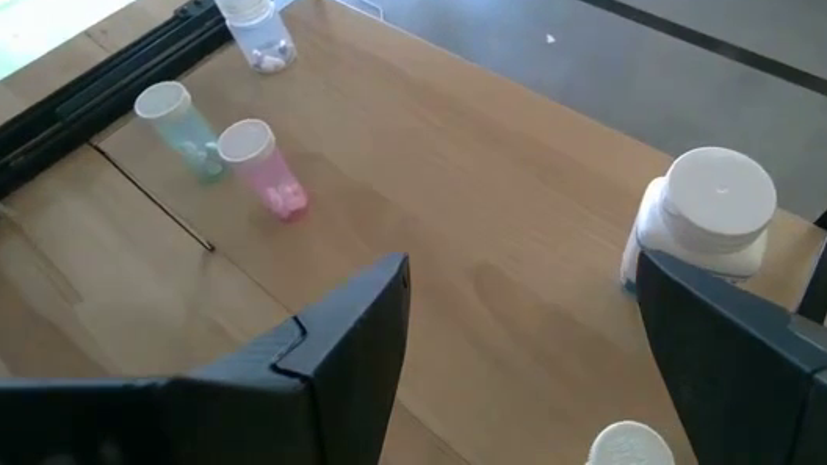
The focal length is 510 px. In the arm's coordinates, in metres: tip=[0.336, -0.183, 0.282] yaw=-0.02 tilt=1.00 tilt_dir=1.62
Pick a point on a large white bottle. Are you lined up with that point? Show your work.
Large white bottle: at (708, 216)
Where the gripper would land if lowered vertically: (539, 415)
Error right in the picture ≈ 0.063 m
Error up in the picture ≈ 0.047 m
Picture right, in the arm's axes = (cos(yaw), sin(yaw)) = (cos(-0.02), sin(-0.02)) = (1.000, -0.020)
Picture up, in the arm's axes = (-sin(yaw), cos(yaw)) = (0.020, 1.000)
Move = error right · picture right + error up · picture up = 0.063 · (1.000, -0.020) + 0.047 · (0.020, 1.000) = (0.064, 0.046) m
New position = tip + move = (0.336, -0.183) + (0.064, 0.046) = (0.400, -0.137) m
Length of the move = √(0.064² + 0.046²) = 0.079 m
Lined up (within 0.02 m)? 0.079 ≥ 0.02, so no
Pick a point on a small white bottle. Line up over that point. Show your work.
Small white bottle: at (251, 18)
Where the gripper would land if lowered vertically: (539, 415)
Error right in the picture ≈ -0.170 m
Error up in the picture ≈ 0.227 m
Picture right, in the arm's axes = (cos(yaw), sin(yaw)) = (cos(-0.02), sin(-0.02)) = (1.000, -0.020)
Picture up, in the arm's axes = (-sin(yaw), cos(yaw)) = (0.020, 1.000)
Move = error right · picture right + error up · picture up = -0.170 · (1.000, -0.020) + 0.227 · (0.020, 1.000) = (-0.165, 0.230) m
New position = tip + move = (0.336, -0.183) + (-0.165, 0.230) = (0.171, 0.047) m
Length of the move = √((-0.165)² + 0.230²) = 0.283 m
Lined up before moving (within 0.02 m)? 0.283 ≥ 0.02, so no
